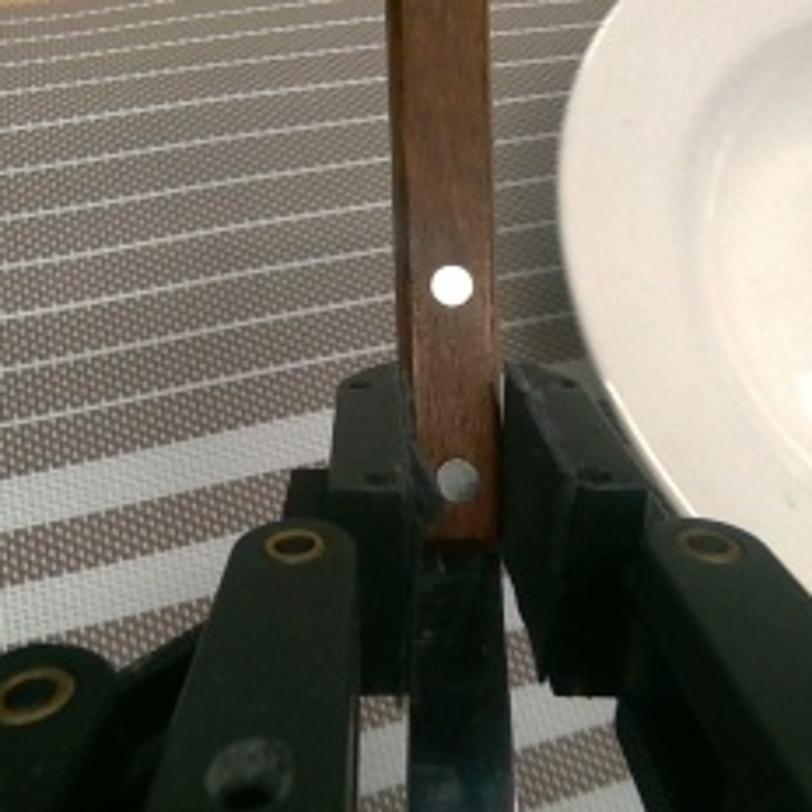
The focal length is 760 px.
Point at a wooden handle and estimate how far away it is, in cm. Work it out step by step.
Location: (435, 194)
Edges: (398, 274), (492, 271)
Size in pixels = sqrt((492 - 398)^2 + (274 - 271)^2) = 94 px
True size: about 1.2 cm
Depth = focal length * true size / size in pixels = 760 * 1.2 / 94 = 9.7 cm
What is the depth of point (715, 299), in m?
0.174
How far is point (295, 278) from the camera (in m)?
0.184
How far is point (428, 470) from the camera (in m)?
0.097
